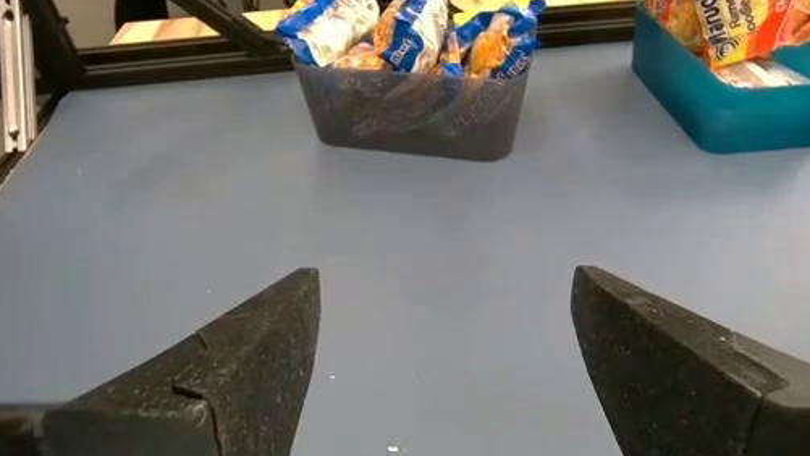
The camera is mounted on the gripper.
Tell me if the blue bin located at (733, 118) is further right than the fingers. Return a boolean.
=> true
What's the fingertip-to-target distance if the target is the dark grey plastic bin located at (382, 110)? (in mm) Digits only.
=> 342
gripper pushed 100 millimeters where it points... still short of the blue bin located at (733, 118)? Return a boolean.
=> true
